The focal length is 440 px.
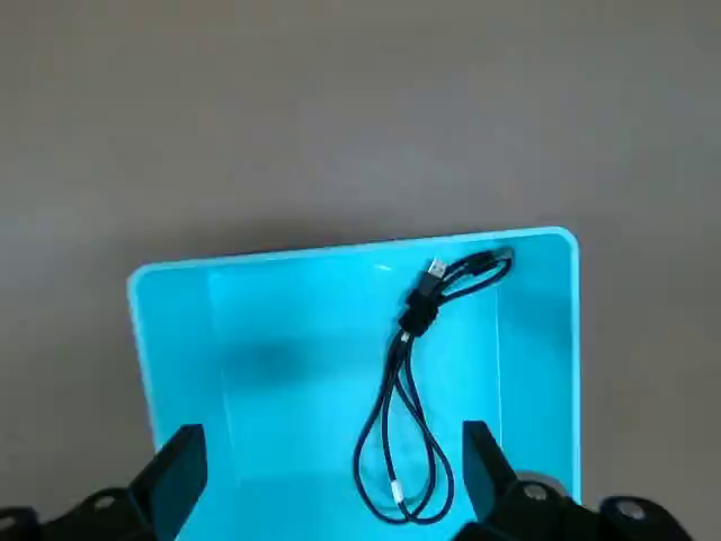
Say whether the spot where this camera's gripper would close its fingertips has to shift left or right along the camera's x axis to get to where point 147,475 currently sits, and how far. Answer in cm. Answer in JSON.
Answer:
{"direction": "left", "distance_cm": 4.5}

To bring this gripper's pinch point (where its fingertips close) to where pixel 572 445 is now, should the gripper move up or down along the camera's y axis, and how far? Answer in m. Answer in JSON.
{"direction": "down", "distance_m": 0.047}

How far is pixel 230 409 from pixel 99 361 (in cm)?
10.5

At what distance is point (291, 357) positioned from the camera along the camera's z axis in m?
0.339

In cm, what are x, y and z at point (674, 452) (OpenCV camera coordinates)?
(26.4, 15.2, 36.6)

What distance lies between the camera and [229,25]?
302 millimetres

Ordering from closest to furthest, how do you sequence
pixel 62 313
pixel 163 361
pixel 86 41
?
pixel 163 361
pixel 86 41
pixel 62 313

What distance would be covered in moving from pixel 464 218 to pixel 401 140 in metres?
0.075

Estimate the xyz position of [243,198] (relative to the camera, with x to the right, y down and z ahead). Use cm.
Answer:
(-8.6, -5.4, 31.8)

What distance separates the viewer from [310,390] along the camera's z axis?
34.3cm

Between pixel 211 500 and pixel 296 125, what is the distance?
271mm

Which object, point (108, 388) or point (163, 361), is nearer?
point (163, 361)

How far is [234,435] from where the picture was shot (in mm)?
345

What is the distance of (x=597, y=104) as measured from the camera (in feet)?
1.058

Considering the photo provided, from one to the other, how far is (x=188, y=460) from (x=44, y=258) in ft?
0.895

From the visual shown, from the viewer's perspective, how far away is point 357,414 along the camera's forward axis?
0.348 metres

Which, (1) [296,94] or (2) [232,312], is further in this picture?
(2) [232,312]

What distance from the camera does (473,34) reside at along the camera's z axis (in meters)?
0.311

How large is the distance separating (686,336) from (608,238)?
0.108m

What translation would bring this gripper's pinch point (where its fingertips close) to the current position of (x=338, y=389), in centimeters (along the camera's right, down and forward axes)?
(-1.0, 3.8, 18.9)

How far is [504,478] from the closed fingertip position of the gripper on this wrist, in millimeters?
66

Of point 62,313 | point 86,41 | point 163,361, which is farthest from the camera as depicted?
point 62,313

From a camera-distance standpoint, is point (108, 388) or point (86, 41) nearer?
point (86, 41)

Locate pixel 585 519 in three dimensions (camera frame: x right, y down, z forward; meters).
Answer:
(0.049, 0.054, 0.095)

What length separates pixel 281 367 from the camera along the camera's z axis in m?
0.339

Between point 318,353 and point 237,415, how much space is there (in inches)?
3.21

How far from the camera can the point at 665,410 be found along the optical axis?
36.1 cm
